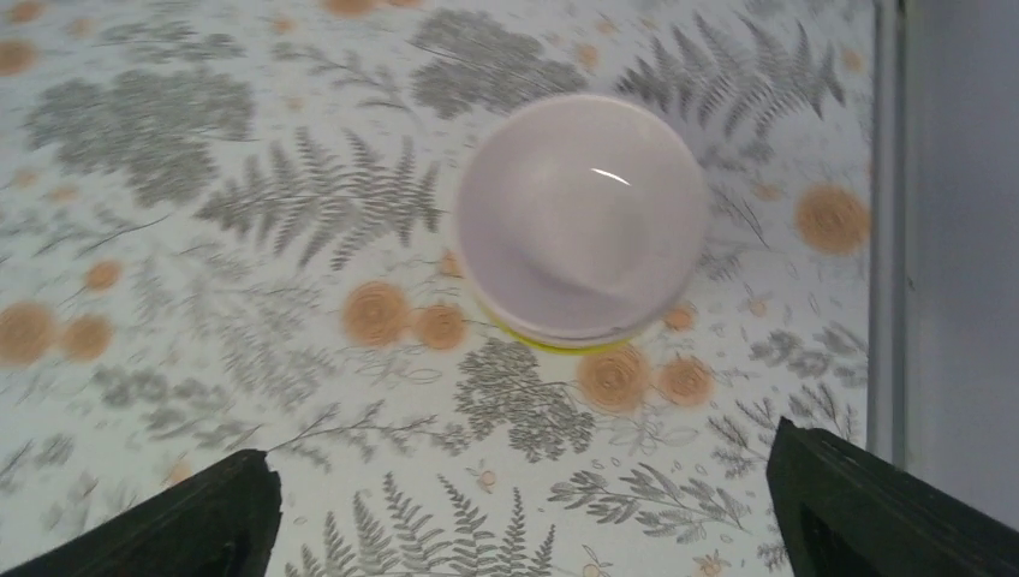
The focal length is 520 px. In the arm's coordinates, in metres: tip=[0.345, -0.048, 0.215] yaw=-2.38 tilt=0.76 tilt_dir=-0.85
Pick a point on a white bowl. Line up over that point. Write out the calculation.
White bowl: pixel (582, 215)
Where the gripper would land: (513, 465)
Offset right in the picture ≈ 0.035 m
Offset up in the picture ≈ 0.122 m
Picture right, in the arm's axes = (cos(yaw), sin(yaw)) = (cos(-2.38), sin(-2.38)) = (-0.724, -0.690)
Picture up, in the arm's axes = (-sin(yaw), cos(yaw)) = (0.690, -0.724)
Move = offset right × picture right + offset up × picture up = 0.035 × (-0.724, -0.690) + 0.122 × (0.690, -0.724) = (0.059, -0.112) m
New position = tip + move = (0.345, -0.048) + (0.059, -0.112) = (0.404, -0.160) m
Distance to move = √(0.059² + (-0.112)²) = 0.127 m
Already lined up (within 0.02 m)? 0.127 ≥ 0.02, so no
